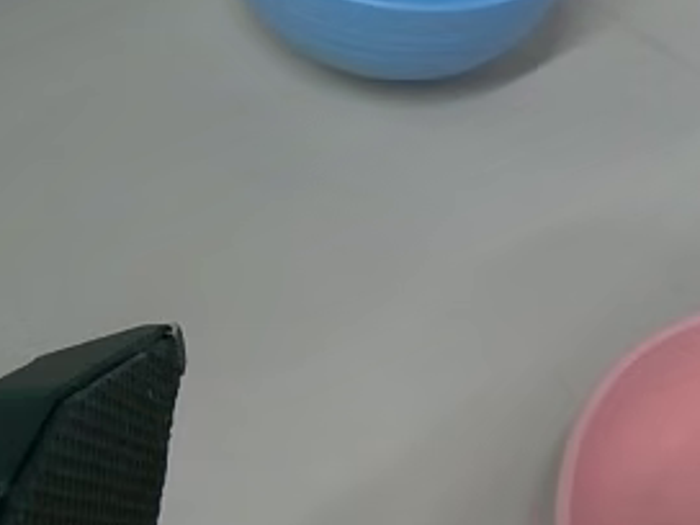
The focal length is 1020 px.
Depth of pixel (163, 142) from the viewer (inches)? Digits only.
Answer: 13.3
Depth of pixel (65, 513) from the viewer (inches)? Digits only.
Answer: 3.0
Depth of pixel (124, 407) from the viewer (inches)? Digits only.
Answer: 3.5
